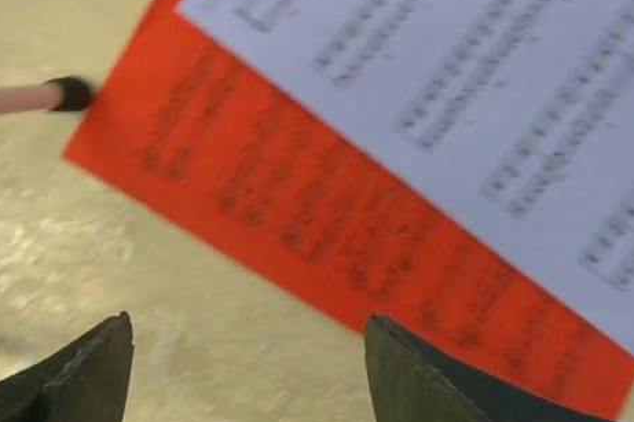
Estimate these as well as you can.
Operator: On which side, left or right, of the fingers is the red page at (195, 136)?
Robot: left
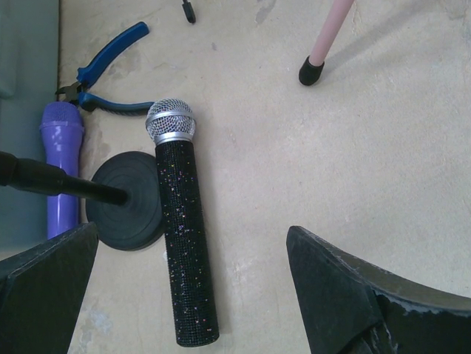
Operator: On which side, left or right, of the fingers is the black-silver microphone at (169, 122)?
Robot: left
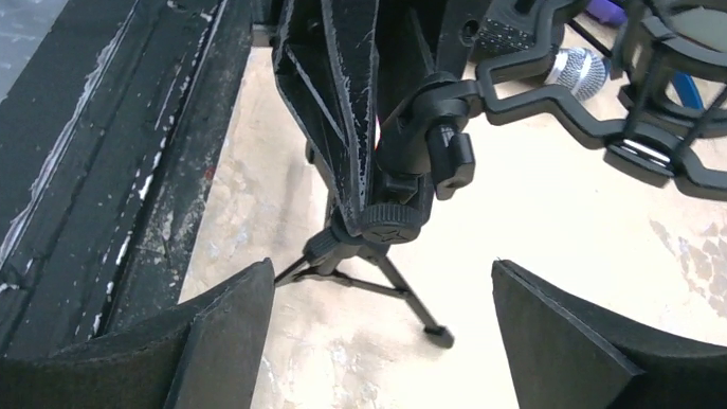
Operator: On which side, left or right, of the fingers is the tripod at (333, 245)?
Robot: left
